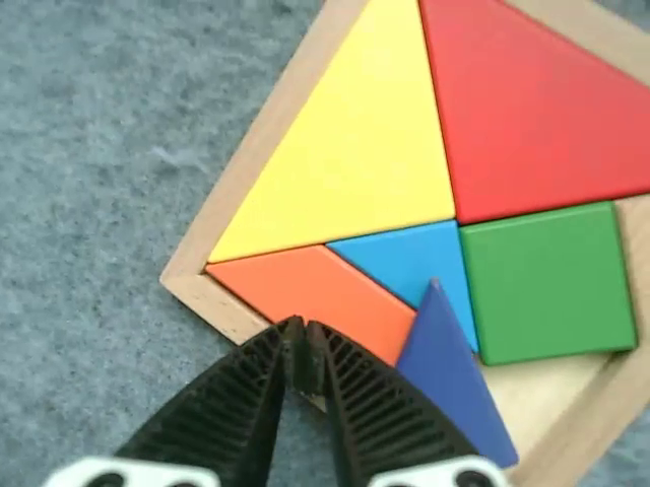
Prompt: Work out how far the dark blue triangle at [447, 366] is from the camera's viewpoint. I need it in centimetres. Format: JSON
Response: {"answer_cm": 10.8}

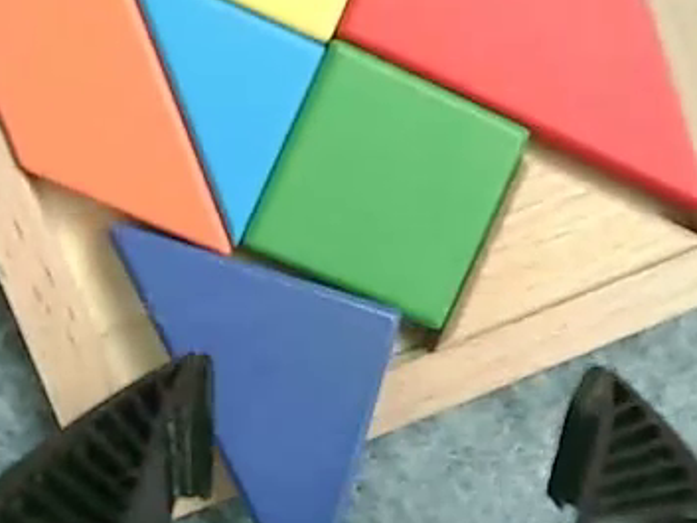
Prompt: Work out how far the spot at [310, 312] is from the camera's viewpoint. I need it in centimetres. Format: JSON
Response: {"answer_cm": 14.0}

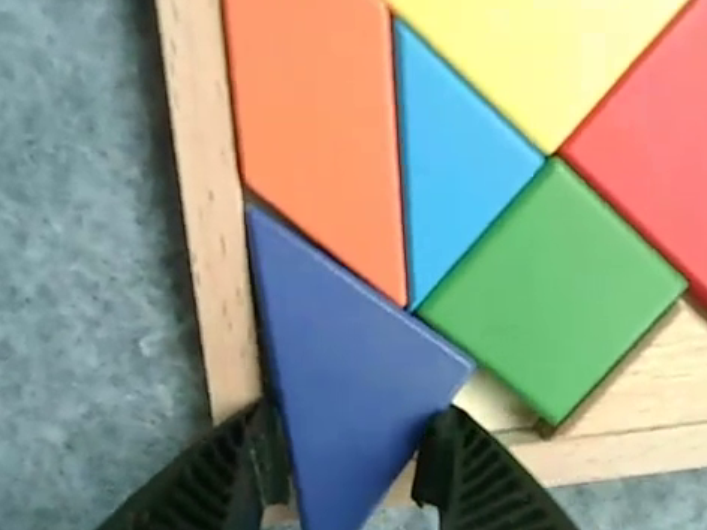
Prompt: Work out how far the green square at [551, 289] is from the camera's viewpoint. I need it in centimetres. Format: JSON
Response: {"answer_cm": 11.6}

